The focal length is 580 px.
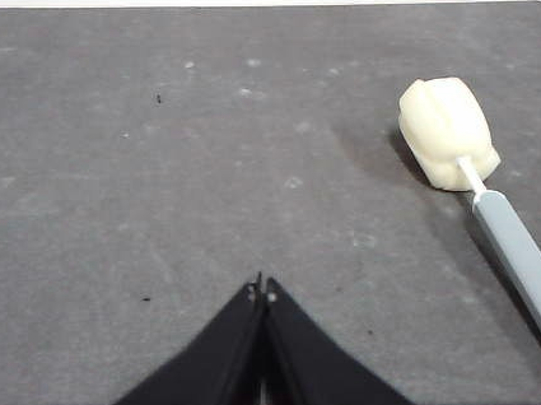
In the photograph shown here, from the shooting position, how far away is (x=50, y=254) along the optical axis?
31.8 centimetres

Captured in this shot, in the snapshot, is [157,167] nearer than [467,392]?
No

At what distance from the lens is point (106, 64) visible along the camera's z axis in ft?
1.799

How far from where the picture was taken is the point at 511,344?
28.1cm

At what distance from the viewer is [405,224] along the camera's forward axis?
0.356 meters

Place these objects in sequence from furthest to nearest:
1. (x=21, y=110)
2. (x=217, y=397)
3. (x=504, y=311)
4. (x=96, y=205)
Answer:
(x=21, y=110) > (x=96, y=205) > (x=504, y=311) > (x=217, y=397)

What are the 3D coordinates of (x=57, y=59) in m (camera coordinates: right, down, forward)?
(-0.206, -0.139, 0.553)

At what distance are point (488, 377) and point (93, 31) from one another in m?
0.534

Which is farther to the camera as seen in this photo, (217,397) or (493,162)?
(493,162)

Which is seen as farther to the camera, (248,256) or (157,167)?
(157,167)

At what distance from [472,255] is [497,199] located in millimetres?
35

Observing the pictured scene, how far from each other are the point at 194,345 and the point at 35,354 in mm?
194

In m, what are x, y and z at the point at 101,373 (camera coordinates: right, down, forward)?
(-0.074, 0.075, 0.256)

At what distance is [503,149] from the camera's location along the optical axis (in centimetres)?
43.8

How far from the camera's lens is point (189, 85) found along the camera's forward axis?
512 millimetres

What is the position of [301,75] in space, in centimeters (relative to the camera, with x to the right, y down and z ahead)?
(2.9, -12.0, 54.2)

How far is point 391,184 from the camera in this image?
1.290ft

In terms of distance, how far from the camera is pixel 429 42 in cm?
62.5

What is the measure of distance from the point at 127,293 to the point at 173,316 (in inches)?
1.14

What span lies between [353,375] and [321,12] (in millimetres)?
673

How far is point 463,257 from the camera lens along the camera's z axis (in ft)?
1.090

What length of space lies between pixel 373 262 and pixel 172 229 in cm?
11.8

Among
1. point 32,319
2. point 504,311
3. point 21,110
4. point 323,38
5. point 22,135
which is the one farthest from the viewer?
point 323,38
